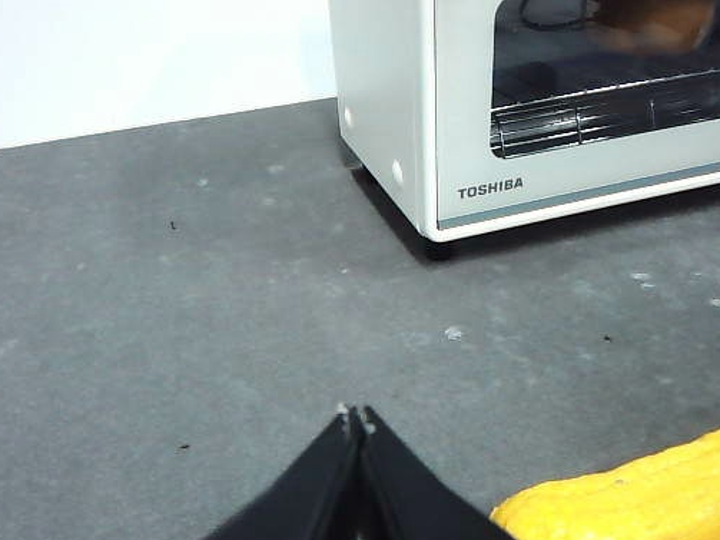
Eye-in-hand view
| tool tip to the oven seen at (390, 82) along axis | 30 centimeters. |
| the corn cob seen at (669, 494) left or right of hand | Right. |
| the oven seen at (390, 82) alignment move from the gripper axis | 2 centimeters right, 6 centimeters up. |
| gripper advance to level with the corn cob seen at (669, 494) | 6 centimeters. |
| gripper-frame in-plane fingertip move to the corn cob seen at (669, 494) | 10 centimeters right, 6 centimeters down. |
